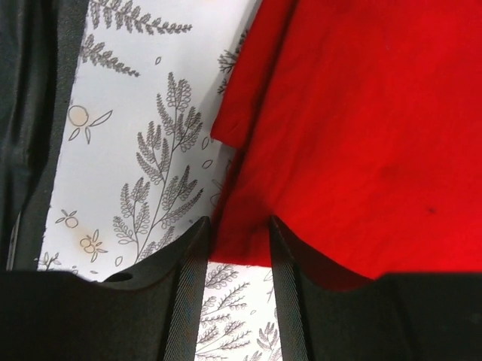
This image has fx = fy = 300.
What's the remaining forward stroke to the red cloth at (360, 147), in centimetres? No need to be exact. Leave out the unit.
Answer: 2
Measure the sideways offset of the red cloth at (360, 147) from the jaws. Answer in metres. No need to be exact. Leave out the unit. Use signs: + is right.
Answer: +0.06
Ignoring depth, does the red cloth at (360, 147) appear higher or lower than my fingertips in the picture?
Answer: higher
